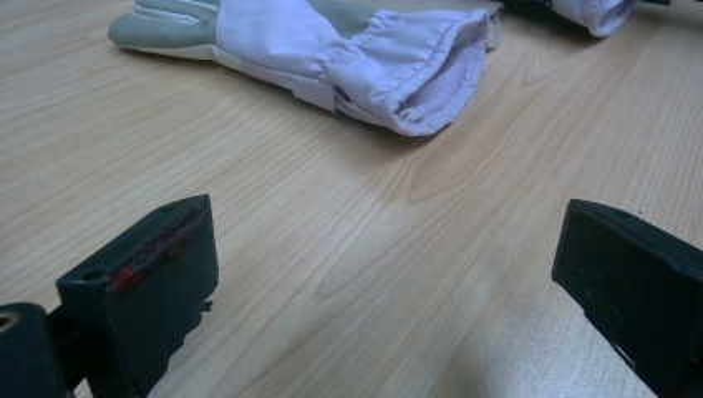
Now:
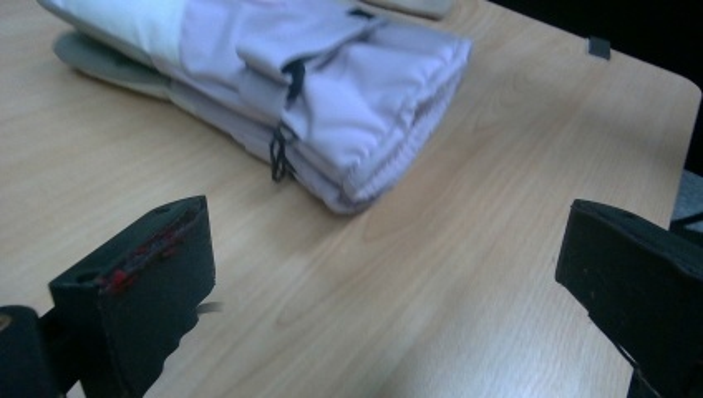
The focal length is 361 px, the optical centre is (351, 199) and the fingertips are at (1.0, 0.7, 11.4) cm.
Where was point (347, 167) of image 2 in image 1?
[376, 103]
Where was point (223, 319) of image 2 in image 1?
[256, 292]
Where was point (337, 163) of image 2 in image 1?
[370, 103]
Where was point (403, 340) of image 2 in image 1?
[469, 309]
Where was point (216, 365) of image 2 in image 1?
[251, 343]
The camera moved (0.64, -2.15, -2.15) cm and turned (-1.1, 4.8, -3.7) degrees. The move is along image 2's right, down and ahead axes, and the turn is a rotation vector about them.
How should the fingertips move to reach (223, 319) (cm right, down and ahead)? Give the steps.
Same point in image 1: (256, 292)
Lens distortion: small
With the camera's turn undone = (256, 292) rotated by (1.1, -4.8, 3.7) degrees = (218, 280)
Shift in y = 280 - 319 = -39 px
Pixels from centre = 280 - 199 = 81 px
Depth = (focal length * move down - pixels from centre * move ahead) / shift = (361 * (-2.15) - 81 * (-2.15)) / (-39) = (-776.15 - (-174.15)) / (-39) = -602 / (-39) = 15.4 cm
Right of the camera = (x - centre x) * depth / focal length = (223 - 351) * 15.4 / 361 = -5.5 cm
Down from the camera = (y - centre y) * depth / focal length = (319 - 199) * 15.4 / 361 = 5.1 cm
Offset = (right, down, depth) - fingertips = (-5.5, 5.1, 15.4) - (1.0, 0.7, 11.4) = (-6.5, 4.4, 4.0) cm
Would the fingertips close on that exact spot? no
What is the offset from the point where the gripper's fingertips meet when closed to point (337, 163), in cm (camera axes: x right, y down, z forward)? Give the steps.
Same point in image 1: (370, 103)
Lens distortion: small
With the camera's turn undone = (370, 103) rotated by (1.1, -4.8, 3.7) degrees = (346, 96)
Shift in y = 96 - 163 = -67 px
Pixels from centre = 96 - 199 = -103 px
Depth = (focal length * move down - pixels from centre * move ahead) / shift = (361 * (-2.15) - (-103) * (-2.15)) / (-67) = (-776.15 - 221.45) / (-67) = -997.6 / (-67) = 14.9 cm
Right of the camera = (x - centre x) * depth / focal length = (337 - 351) * 14.9 / 361 = -0.6 cm
Down from the camera = (y - centre y) * depth / focal length = (163 - 199) * 14.9 / 361 = -1.5 cm
Offset = (right, down, depth) - fingertips = (-0.6, -1.5, 14.9) - (1.0, 0.7, 11.4) = (-1.6, -2.2, 3.5) cm
Would the fingertips close on that exact spot? no
